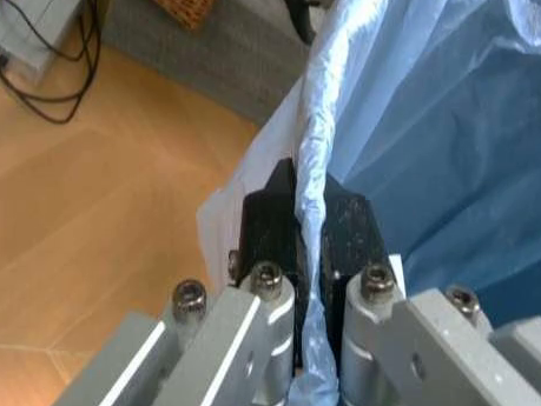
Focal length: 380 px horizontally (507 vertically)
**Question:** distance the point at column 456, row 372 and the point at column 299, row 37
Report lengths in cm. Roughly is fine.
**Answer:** Estimated: 139 centimeters.

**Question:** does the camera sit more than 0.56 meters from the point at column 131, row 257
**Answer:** Yes.

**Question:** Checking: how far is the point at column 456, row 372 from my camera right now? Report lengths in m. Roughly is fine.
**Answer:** Looks like 0.07 meters.

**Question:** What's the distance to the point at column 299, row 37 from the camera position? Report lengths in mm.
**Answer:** Somewhere near 1374 millimeters.

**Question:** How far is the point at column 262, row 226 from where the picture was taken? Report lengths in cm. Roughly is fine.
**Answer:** Somewhere near 11 centimeters.

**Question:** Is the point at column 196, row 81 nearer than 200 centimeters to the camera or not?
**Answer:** Yes.

